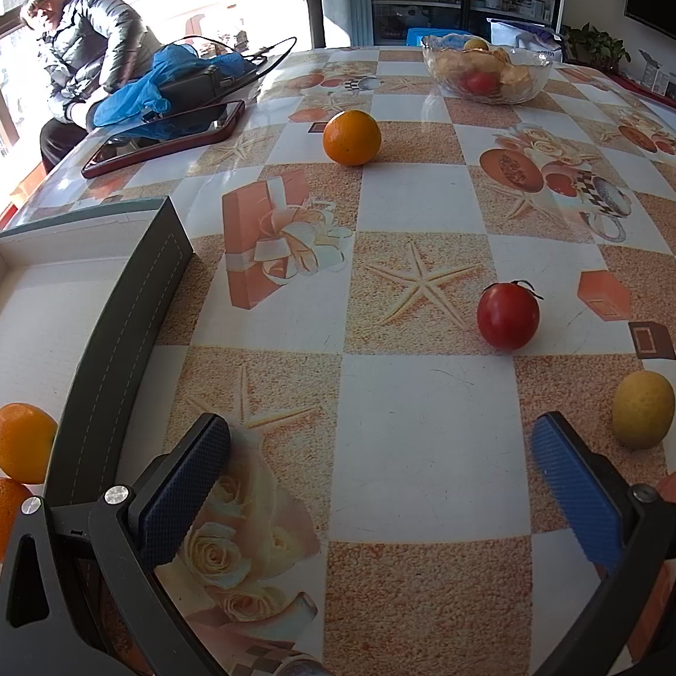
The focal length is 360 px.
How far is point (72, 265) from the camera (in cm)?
15.9
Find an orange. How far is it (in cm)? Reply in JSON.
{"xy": [352, 138], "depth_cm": 18.0}
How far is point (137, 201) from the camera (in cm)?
13.5
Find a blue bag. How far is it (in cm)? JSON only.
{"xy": [141, 95], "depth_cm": 25.5}
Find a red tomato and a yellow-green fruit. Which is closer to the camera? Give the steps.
Red tomato: at (507, 316), depth ~ 11.6 cm
Yellow-green fruit: at (644, 409), depth ~ 9.2 cm
Comparison: 9.2 < 11.6
Answer: yellow-green fruit
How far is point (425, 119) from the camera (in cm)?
24.3
